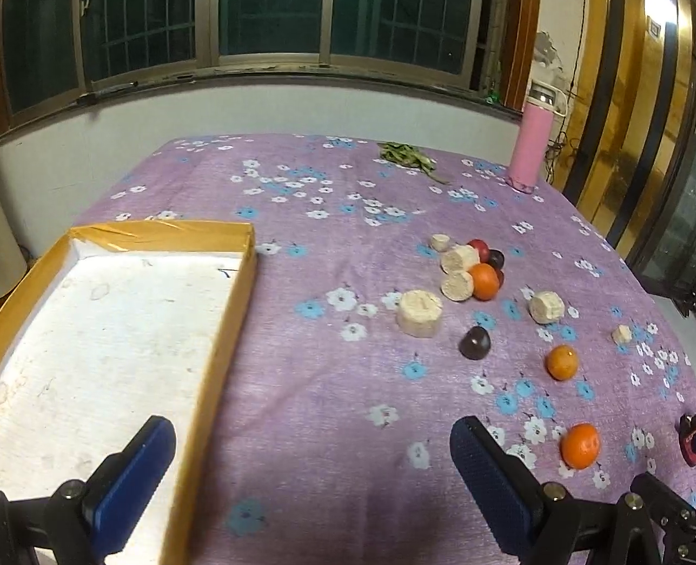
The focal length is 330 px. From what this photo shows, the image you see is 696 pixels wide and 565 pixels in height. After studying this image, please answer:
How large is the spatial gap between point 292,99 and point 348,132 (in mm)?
257

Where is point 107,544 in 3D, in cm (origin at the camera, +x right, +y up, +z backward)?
(-5.5, -6.0, -4.3)

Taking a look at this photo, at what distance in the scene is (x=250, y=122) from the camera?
1.173 m

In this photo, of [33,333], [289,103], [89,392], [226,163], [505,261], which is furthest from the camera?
[289,103]

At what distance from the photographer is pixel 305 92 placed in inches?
44.28

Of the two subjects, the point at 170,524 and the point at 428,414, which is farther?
the point at 428,414

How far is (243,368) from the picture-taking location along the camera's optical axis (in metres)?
0.220

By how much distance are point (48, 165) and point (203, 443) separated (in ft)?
5.842

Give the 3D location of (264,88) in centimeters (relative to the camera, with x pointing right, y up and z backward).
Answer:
(-29.3, 75.8, -109.6)

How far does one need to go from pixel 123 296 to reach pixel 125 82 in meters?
1.404

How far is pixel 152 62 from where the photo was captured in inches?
42.13

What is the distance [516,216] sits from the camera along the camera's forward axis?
49.6cm

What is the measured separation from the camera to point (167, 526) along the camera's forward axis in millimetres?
101

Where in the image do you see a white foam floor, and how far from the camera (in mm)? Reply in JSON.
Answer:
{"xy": [111, 340], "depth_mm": 218}

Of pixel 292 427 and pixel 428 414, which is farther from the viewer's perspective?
pixel 428 414

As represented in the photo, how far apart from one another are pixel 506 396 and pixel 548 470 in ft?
0.228

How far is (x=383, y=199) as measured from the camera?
0.455m

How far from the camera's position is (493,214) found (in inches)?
18.86
